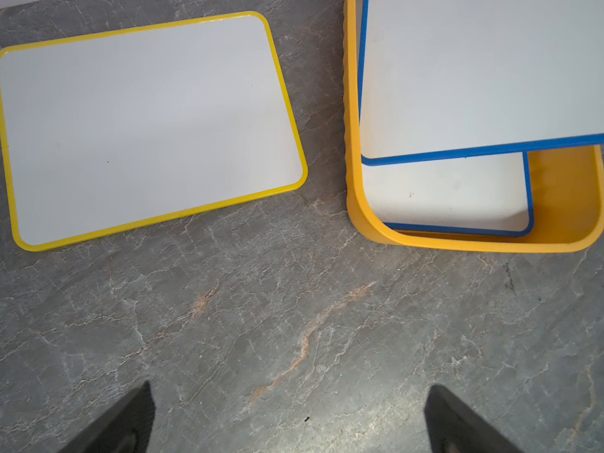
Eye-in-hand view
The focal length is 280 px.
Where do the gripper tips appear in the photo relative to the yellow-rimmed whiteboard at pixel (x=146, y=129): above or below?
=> Below.
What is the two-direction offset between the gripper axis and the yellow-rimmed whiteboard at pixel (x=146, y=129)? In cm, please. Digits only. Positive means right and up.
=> -14.5, 5.6
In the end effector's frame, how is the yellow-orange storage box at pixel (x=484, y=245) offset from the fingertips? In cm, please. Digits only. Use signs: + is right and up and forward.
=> 17.7, -2.2, 15.5
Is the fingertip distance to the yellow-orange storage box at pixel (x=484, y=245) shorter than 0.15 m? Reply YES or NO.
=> NO.
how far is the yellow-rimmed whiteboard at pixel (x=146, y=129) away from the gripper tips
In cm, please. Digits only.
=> 30.1
